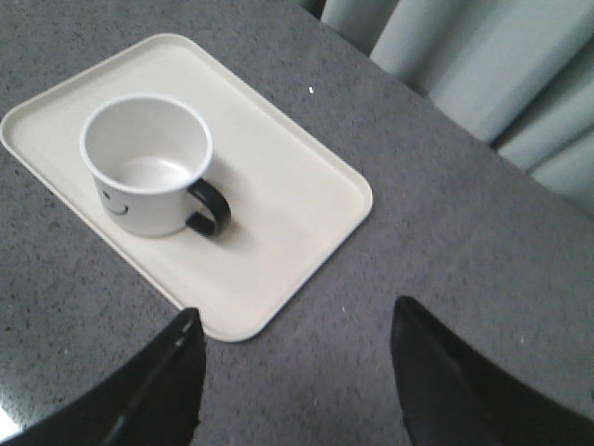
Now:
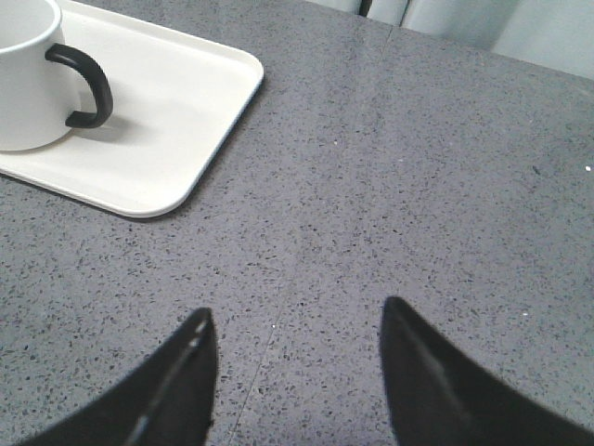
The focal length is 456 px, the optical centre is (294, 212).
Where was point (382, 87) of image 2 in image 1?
[480, 249]
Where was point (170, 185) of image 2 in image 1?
[251, 307]
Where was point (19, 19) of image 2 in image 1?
[178, 120]
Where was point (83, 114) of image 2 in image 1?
[202, 217]
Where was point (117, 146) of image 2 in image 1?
[221, 248]
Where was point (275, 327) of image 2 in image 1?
out of view
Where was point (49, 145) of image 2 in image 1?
[168, 231]
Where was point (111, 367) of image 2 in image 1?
out of view
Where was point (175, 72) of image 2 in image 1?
[293, 177]
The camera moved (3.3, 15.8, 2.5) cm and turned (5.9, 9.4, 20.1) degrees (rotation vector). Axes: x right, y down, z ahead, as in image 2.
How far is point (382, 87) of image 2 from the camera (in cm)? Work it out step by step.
Same point in image 1: (480, 249)
Lens distortion: small
Corrected for the turn = (480, 249) rotated by (-5.9, -9.4, -20.1) degrees = (409, 242)
Parallax in y = 242 - 87 = 155 px
Pixels from centre = 242 - 212 = 30 px
Depth = (focal length * move down - pixels from centre * move ahead) / parallax = (456 * 15.8 - 30 * 2.5) / 155 = (7204.8 - 75) / 155 = 7129.8 / 155 = 46.0 cm
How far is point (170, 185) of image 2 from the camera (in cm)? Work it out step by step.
Same point in image 1: (251, 307)
Lens distortion: small
Corrected for the turn = (251, 307) rotated by (-5.9, -9.4, -20.1) degrees = (219, 382)
Parallax in y = 382 - 185 = 197 px
Pixels from centre = 382 - 212 = 170 px
Depth = (focal length * move down - pixels from centre * move ahead) / parallax = (456 * 15.8 - 170 * 2.5) / 197 = (7204.8 - 425) / 197 = 6779.8 / 197 = 34.4 cm
